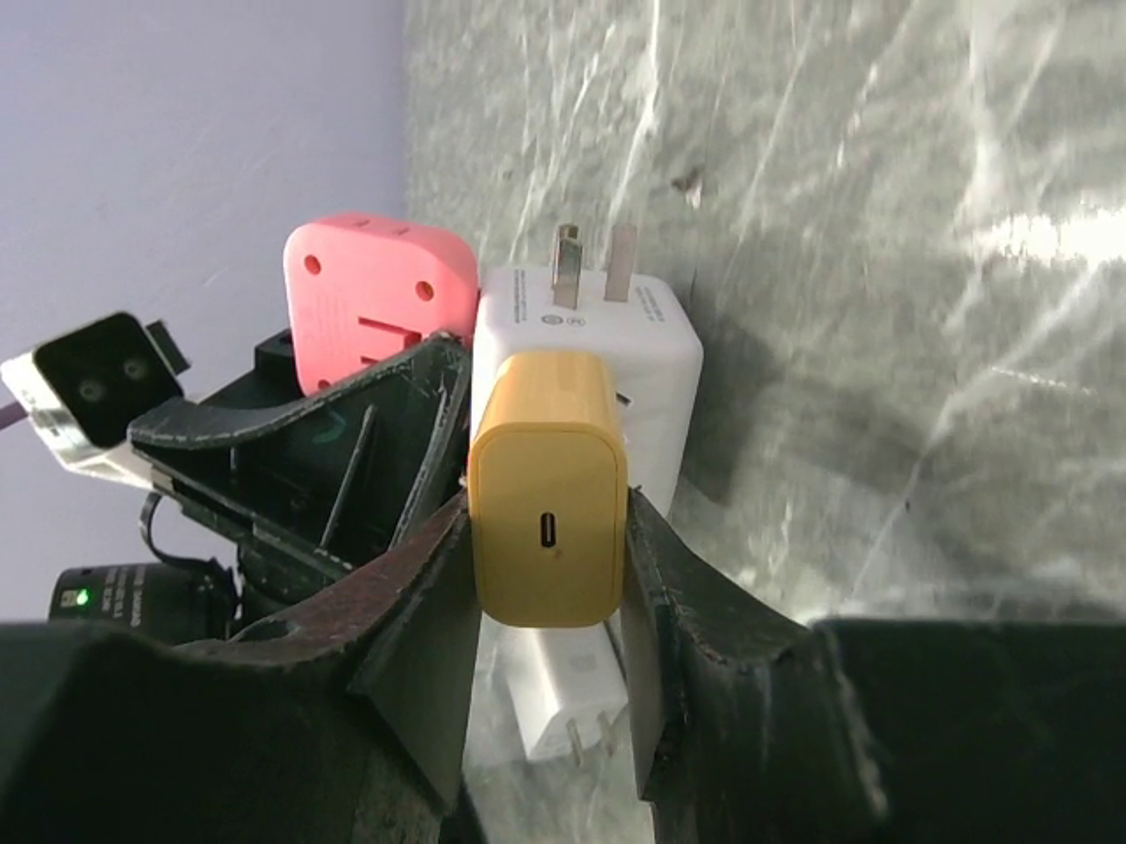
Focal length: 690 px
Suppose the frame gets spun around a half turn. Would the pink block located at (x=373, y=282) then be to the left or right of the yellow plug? right
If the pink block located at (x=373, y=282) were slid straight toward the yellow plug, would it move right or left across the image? right
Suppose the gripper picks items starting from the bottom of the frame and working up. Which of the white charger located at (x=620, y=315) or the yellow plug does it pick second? the white charger
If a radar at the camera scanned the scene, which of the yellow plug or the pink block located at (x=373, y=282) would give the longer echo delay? the pink block
